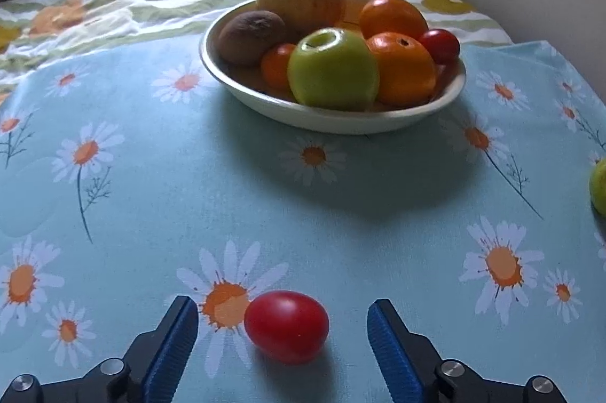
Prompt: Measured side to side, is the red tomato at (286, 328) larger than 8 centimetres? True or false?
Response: False.

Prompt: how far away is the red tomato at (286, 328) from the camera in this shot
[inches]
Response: About 4.8 inches.

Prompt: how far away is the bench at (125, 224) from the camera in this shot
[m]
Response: About 0.173 metres.

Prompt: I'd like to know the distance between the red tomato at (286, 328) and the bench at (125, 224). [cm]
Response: About 11.2 centimetres.

